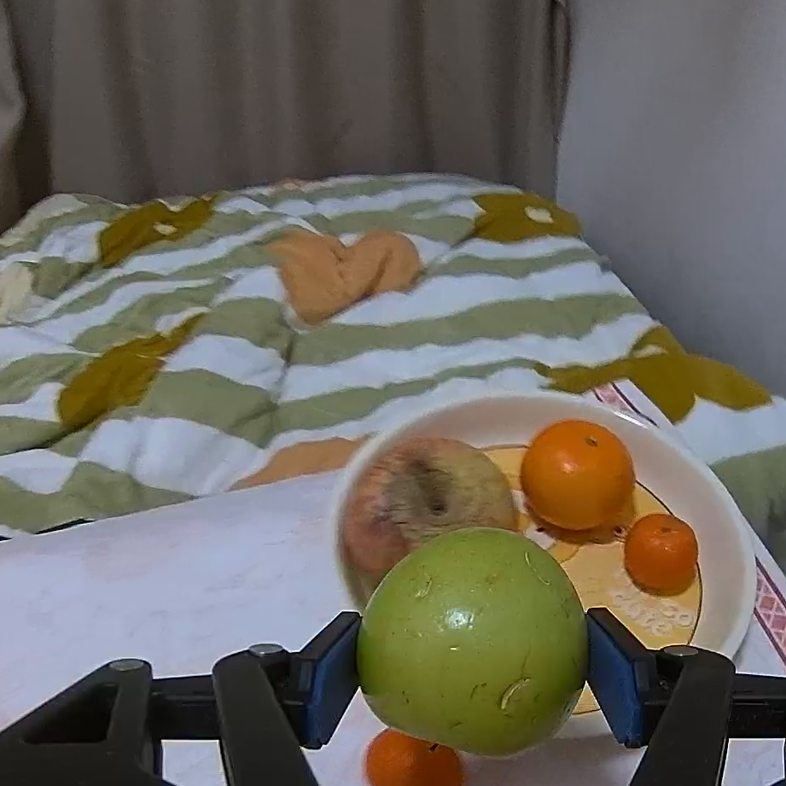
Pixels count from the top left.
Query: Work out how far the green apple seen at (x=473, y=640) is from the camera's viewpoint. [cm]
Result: It's 12.1 cm away.
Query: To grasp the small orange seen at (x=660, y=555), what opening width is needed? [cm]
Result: 3.6 cm, roughly.
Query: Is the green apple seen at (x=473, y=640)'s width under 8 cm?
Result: Yes
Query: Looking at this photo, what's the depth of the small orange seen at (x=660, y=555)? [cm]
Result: Looks like 28.7 cm.
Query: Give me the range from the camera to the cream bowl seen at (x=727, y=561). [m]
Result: Around 0.292 m.
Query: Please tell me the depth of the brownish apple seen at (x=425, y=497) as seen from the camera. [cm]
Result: The brownish apple seen at (x=425, y=497) sits about 25.4 cm away.
